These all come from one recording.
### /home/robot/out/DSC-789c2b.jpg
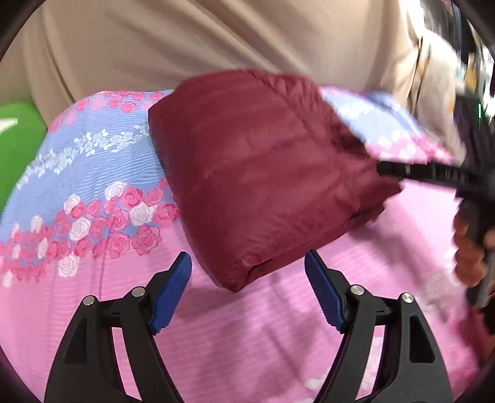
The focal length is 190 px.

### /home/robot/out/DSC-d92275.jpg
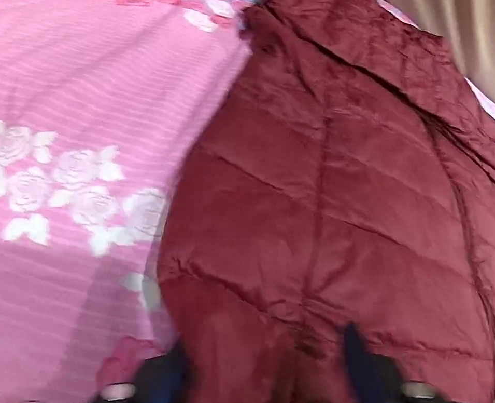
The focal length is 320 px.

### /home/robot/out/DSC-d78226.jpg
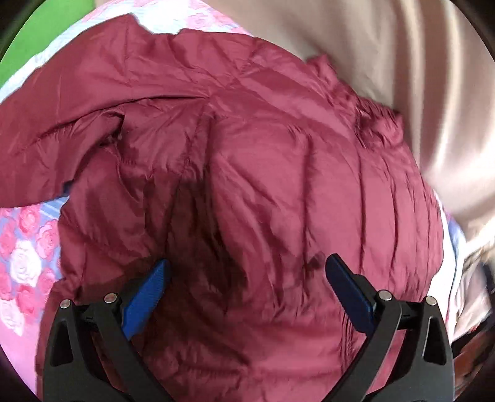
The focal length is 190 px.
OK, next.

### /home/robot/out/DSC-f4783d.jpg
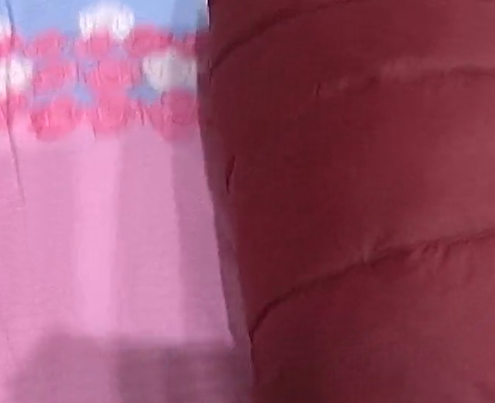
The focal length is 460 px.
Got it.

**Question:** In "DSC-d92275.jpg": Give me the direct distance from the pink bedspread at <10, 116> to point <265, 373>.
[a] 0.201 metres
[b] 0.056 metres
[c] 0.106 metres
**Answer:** [a]

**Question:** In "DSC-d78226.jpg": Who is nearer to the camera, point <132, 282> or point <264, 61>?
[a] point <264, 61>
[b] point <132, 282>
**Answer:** [b]

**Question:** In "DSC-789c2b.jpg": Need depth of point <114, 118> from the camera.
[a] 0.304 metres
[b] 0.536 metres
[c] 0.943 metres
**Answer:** [a]

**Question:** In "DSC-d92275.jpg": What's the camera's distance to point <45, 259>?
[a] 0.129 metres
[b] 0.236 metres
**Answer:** [a]

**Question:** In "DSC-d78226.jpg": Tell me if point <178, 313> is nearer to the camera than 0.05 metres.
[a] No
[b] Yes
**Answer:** [a]

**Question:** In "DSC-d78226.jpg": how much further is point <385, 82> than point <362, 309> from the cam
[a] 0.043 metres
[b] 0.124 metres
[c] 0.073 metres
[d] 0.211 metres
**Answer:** [b]

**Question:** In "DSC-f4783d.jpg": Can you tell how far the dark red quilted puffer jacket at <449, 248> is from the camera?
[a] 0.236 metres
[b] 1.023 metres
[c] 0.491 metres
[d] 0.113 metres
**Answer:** [d]

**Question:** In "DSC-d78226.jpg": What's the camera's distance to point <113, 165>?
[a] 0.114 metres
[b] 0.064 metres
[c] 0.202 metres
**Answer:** [a]

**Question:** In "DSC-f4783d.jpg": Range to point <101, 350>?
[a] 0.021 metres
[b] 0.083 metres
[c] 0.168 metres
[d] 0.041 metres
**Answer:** [c]

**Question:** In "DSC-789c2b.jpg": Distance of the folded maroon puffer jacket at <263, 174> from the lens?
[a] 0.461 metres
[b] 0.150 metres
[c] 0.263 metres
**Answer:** [b]

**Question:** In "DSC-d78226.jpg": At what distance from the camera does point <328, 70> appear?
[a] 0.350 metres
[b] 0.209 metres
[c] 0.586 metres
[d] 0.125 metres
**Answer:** [b]

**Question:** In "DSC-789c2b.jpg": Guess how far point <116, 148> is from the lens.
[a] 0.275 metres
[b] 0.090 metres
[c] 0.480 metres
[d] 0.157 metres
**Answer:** [a]

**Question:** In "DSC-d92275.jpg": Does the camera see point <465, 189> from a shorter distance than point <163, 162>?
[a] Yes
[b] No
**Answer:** [b]

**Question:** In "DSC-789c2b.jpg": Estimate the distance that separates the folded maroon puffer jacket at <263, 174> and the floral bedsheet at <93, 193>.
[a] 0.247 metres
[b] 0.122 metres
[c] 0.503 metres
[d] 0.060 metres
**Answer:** [a]

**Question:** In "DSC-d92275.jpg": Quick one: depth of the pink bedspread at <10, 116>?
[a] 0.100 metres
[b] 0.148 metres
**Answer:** [b]

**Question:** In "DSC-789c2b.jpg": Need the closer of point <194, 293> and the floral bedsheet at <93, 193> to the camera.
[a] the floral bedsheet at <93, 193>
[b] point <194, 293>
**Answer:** [b]

